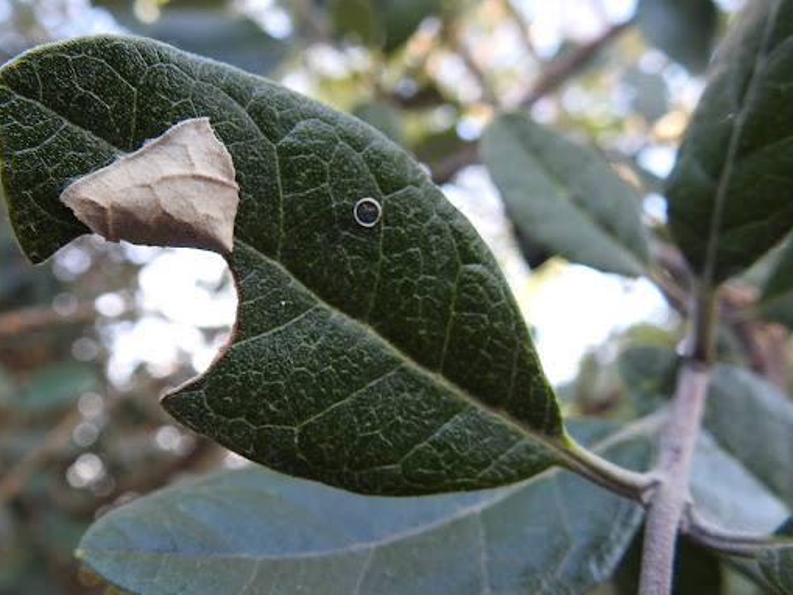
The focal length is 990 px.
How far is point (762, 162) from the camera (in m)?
0.099
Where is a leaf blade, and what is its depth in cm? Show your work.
Position in the image: (303, 274)
Edge pixels: (31, 50), (536, 471)
Size in pixels = √((536 − 31)² + (471 − 50)²) = 657 px
Physical size ≈ 5.1 cm
Depth = focal length × physical size / size in pixels = 990 × 5.1 / 657 = 7.7 cm
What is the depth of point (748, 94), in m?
0.098
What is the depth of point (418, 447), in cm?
8.0
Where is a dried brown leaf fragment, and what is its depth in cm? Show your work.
Position in the image: (164, 192)
Edge pixels: (69, 207), (236, 183)
Size in pixels = √((236 − 69)² + (207 − 183)²) = 169 px
Physical size ≈ 1.3 cm
Depth = focal length × physical size / size in pixels = 990 × 1.3 / 169 = 7.6 cm
